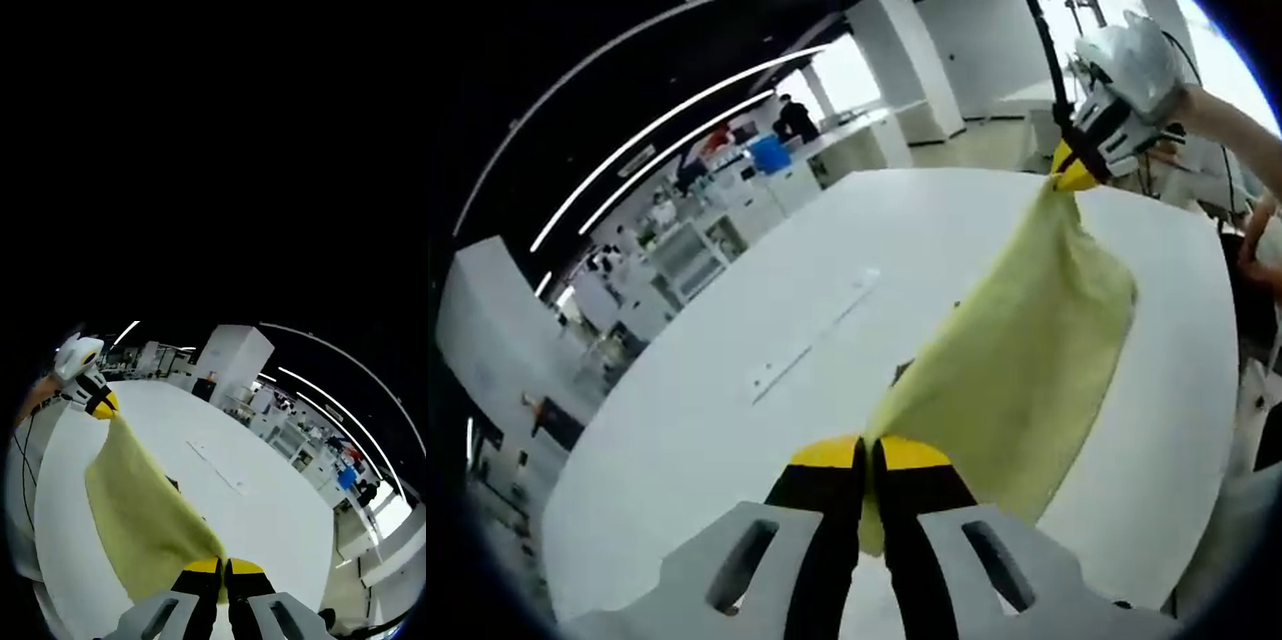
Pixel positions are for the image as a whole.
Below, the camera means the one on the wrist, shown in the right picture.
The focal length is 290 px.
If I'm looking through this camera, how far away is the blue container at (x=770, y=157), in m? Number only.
2.181

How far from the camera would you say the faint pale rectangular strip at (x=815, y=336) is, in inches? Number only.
17.6

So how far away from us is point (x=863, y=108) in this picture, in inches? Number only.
167.7

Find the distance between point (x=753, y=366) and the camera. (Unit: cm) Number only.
46.4

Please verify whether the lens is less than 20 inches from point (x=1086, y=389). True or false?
True.

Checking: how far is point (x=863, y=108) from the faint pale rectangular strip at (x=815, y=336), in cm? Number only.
545.6

